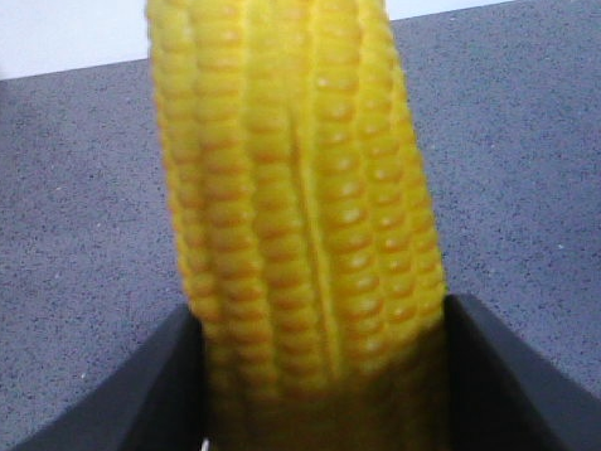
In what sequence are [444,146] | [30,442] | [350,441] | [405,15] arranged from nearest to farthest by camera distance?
[30,442]
[350,441]
[444,146]
[405,15]

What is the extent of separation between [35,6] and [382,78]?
1.715ft

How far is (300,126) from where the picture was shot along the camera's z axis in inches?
3.53

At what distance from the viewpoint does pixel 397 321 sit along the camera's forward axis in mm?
102

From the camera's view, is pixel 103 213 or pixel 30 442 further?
pixel 103 213

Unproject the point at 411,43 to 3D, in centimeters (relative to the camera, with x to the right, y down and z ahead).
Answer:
(9.6, -15.8, 53.4)

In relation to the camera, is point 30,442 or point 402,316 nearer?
point 30,442

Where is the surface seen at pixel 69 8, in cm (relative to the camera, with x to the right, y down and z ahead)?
(-19.8, -18.7, 53.7)

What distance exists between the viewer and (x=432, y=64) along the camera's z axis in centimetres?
52.0

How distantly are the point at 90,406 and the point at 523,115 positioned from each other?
1.522 ft

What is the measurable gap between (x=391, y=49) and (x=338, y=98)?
1.6cm

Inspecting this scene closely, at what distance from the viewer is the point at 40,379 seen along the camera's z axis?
464 millimetres

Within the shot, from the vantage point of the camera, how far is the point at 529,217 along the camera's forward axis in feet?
1.462

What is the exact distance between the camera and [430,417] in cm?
7.9

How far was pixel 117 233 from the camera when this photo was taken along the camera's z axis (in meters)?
0.506

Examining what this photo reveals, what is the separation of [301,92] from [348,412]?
0.158 ft

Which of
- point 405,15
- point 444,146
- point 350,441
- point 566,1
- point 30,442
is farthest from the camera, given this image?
point 405,15

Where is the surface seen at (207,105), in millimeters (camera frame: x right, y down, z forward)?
(-14, -18, 91)

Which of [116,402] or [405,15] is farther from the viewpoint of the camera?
[405,15]

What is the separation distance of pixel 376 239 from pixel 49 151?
520mm

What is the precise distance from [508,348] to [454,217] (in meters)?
0.375

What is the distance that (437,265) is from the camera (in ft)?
0.349

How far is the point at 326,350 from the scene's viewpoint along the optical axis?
94 mm
